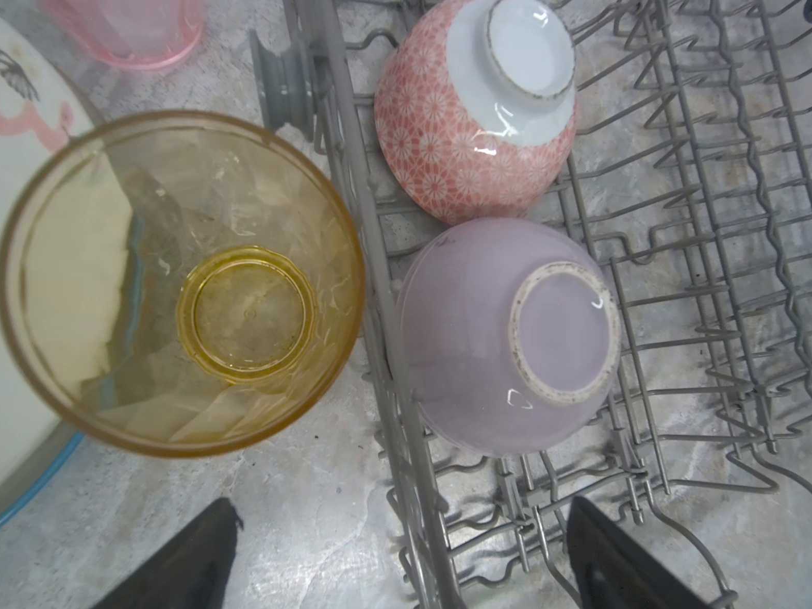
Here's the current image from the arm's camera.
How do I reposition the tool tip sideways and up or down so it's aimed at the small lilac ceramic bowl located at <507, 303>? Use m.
0.041 meters right, then 0.034 meters up

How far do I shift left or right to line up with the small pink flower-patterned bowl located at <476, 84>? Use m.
0.036 meters right

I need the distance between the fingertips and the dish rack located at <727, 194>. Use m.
0.350 meters

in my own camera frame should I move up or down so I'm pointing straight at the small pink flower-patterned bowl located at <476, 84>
up

